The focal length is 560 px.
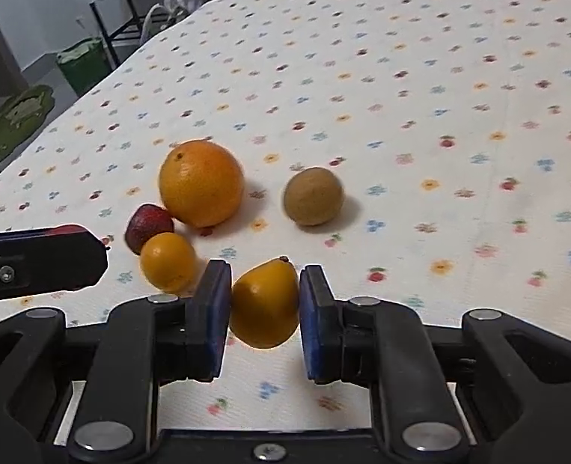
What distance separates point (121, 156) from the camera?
34.3 cm

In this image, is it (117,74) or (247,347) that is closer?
(247,347)

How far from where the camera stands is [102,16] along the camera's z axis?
204.1 cm

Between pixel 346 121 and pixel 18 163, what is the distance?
0.241 metres

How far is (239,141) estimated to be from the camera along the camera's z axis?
0.318 meters

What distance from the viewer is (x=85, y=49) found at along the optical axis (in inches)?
79.53

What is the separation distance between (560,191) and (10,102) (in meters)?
2.737

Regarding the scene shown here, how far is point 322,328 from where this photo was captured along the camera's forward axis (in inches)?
4.15

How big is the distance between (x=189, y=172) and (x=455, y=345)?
18.0 cm

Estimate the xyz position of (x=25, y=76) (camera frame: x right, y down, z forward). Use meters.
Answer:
(-1.315, -0.746, 2.519)

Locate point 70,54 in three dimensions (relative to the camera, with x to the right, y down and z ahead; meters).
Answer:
(-0.859, -0.687, 2.028)

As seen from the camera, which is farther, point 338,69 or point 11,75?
point 11,75

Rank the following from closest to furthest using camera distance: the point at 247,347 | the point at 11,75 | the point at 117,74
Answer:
the point at 247,347 < the point at 117,74 < the point at 11,75

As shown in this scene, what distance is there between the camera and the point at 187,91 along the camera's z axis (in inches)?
15.16

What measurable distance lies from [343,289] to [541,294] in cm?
7.6

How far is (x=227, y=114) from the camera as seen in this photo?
347 mm

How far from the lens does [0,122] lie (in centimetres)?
232.8

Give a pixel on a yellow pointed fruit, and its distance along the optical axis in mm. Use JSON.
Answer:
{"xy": [264, 302], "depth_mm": 137}
